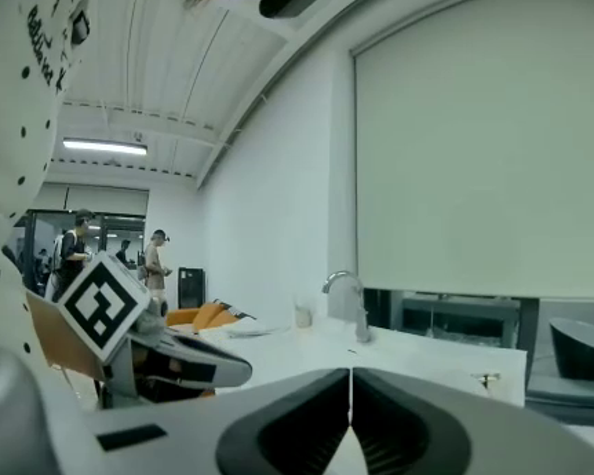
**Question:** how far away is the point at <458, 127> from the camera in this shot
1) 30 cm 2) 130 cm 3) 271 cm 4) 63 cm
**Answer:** 4) 63 cm

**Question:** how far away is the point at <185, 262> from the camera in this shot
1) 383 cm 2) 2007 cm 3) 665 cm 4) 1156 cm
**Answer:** 1) 383 cm

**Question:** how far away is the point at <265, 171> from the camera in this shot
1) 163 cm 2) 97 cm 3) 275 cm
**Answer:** 1) 163 cm

